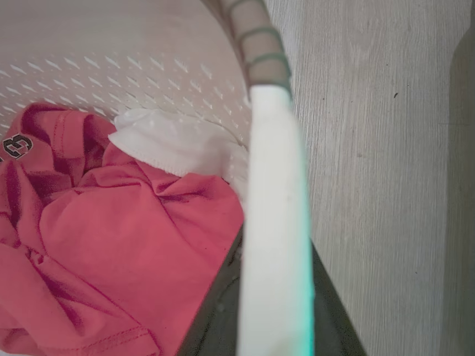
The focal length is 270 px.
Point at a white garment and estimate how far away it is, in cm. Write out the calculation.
Position in the image: (179, 143)
Edges: (173, 174), (197, 119)
Size in the image = √((197 − 173)² + (174 − 119)²) = 60 px
True size ≈ 4.0 cm
Distance from the camera = focal length × true size ÷ size in the image = 270 × 4.0 ÷ 60 = 18.0 cm
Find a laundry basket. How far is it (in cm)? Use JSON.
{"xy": [40, 49], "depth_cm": 15.8}
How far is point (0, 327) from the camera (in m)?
0.15
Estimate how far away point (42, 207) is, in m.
0.17
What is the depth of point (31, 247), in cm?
16.0
